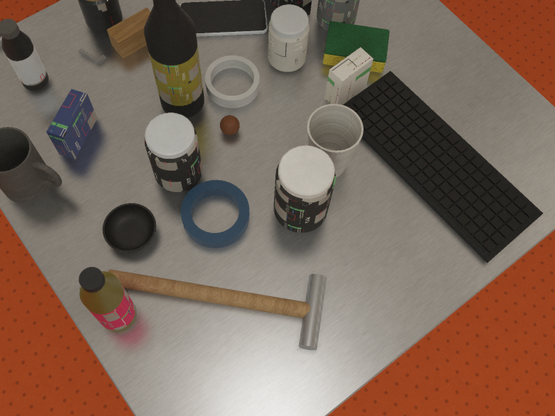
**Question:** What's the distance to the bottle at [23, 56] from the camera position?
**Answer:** Roughly 40.9 inches.

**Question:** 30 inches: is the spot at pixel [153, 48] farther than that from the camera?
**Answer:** Yes.

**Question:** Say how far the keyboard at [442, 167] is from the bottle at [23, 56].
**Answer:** Roughly 27.9 inches.

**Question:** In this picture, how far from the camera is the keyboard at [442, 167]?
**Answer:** Roughly 41.9 inches.

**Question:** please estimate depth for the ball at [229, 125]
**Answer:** Roughly 42.0 inches.

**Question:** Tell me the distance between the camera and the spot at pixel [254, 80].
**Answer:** Roughly 43.8 inches.

